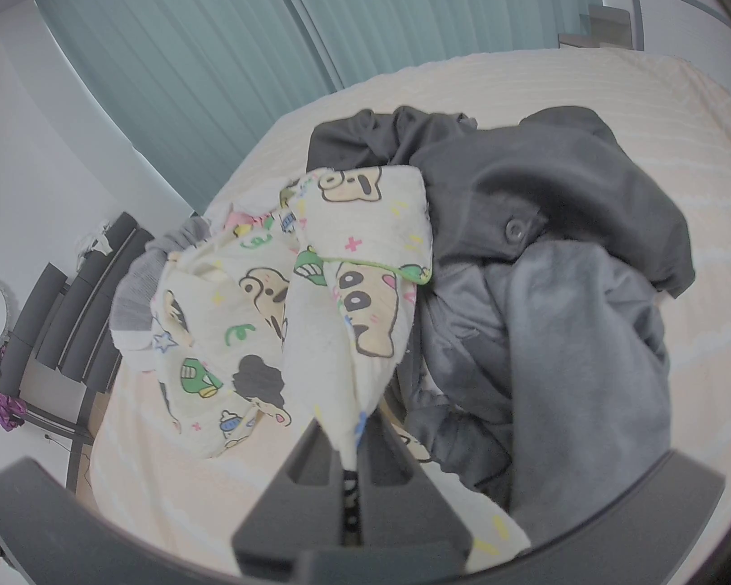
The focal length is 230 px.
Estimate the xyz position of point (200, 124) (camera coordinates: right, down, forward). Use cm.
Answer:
(-110.5, -113.0, 110.8)

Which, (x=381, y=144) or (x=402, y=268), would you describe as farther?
(x=381, y=144)

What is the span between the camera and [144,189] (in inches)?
48.54

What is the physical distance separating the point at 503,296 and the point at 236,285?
151mm

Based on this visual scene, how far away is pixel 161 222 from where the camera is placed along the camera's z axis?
140.1 centimetres

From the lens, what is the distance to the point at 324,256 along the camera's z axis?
0.363 ft

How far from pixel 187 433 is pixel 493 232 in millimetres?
262

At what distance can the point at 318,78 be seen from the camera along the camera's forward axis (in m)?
0.959

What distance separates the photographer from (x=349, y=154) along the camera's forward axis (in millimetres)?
248

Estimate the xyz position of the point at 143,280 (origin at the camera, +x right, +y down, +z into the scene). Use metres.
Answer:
(-0.251, -0.009, 0.196)

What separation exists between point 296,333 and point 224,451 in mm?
172

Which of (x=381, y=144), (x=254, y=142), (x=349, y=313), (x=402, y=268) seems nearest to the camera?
(x=349, y=313)

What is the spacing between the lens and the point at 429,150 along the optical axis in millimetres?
140

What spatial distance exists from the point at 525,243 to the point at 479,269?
30mm

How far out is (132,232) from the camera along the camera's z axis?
1.172m

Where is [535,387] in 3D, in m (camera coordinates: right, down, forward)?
(0.068, 0.039, 0.080)

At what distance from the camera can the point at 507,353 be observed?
0.325ft

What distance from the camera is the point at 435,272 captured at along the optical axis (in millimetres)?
138

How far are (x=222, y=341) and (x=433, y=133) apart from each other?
8.49 inches

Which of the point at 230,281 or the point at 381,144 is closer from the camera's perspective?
the point at 230,281

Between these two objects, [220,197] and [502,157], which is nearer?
[502,157]

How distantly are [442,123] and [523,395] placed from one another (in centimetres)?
18.6

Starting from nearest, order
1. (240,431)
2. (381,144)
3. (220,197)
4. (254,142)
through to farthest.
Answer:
(240,431), (381,144), (220,197), (254,142)
